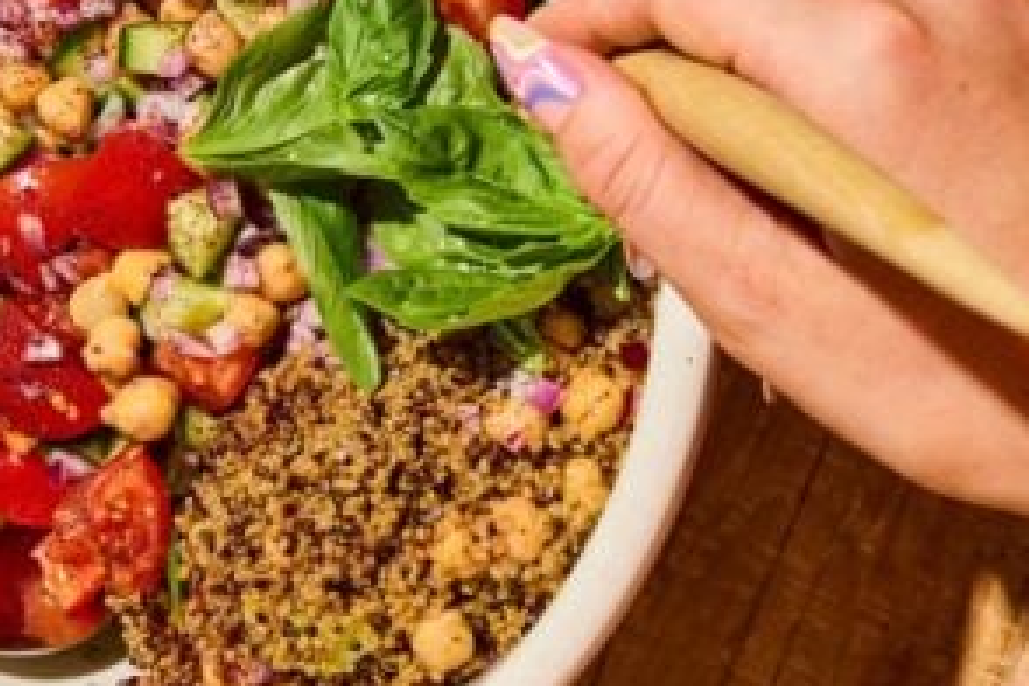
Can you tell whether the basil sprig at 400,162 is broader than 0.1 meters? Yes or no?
no
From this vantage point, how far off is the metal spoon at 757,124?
0.745 meters
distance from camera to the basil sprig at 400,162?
0.902 meters
